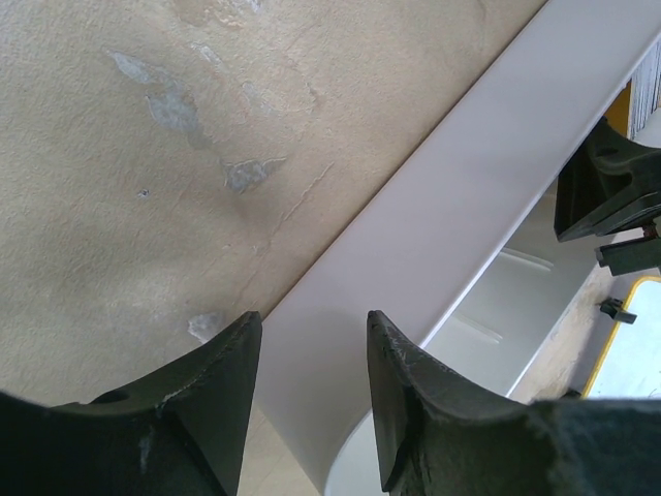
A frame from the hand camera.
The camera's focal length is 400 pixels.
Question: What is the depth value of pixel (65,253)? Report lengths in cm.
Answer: 13.7 cm, roughly.

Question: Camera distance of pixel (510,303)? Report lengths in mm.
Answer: 241 mm, roughly.

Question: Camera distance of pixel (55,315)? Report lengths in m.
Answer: About 0.142 m.

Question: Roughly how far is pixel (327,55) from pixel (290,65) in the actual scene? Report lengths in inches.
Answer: The distance is about 0.8 in.

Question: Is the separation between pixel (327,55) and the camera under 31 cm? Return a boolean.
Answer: true

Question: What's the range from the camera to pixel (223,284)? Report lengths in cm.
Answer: I'd say 17.9 cm.

